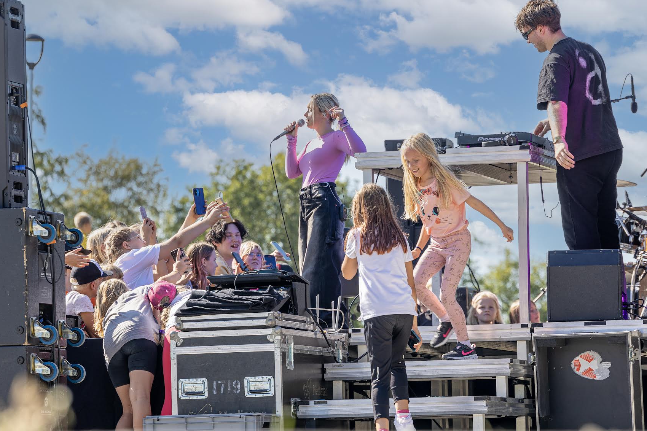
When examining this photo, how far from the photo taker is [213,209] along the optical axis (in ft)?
42.7

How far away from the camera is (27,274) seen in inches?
343

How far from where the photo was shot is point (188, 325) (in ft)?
37.2

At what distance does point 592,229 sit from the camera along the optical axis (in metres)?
12.6

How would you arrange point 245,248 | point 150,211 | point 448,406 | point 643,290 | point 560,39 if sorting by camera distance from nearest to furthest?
point 448,406 → point 560,39 → point 245,248 → point 643,290 → point 150,211

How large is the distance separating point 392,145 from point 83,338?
460 centimetres

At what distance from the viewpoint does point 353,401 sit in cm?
1136

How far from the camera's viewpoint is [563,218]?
12875 millimetres

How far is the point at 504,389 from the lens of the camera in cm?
1136

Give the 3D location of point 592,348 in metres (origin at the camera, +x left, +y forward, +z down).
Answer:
(-1.78, 11.50, 0.88)

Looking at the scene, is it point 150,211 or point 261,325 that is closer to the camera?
point 261,325

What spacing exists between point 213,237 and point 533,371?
469 centimetres

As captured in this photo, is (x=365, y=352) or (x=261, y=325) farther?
(x=365, y=352)

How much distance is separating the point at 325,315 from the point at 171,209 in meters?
60.8

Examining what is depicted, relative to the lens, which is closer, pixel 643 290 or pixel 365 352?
pixel 365 352

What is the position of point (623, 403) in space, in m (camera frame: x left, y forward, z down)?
(-1.93, 11.15, 1.20)

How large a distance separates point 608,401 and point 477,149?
2778mm

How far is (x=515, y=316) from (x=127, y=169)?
152 ft

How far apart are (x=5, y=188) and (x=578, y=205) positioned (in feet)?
16.5

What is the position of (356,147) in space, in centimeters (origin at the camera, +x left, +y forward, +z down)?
(-26, 1390, -55)

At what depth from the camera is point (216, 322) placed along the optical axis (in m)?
11.2

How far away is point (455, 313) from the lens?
39.2 feet

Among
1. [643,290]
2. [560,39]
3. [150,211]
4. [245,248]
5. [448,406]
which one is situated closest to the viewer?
[448,406]
